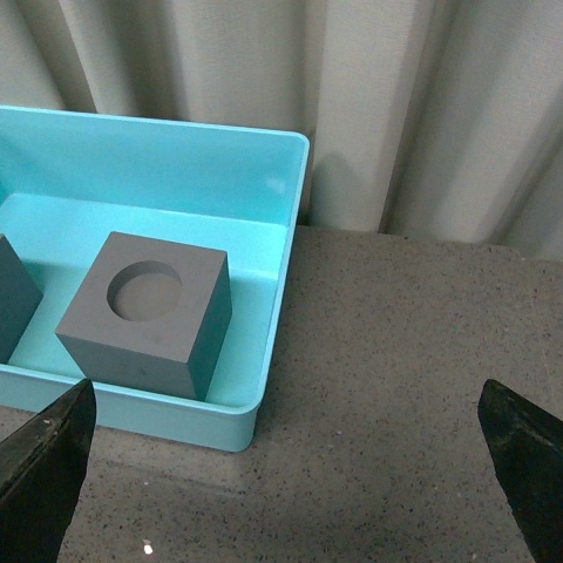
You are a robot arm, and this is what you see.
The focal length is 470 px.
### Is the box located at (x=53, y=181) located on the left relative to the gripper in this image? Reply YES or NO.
YES

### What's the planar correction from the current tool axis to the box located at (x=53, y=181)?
left: 19.7 cm / down: 7.3 cm

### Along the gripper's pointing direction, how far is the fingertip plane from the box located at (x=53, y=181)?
38.3 cm

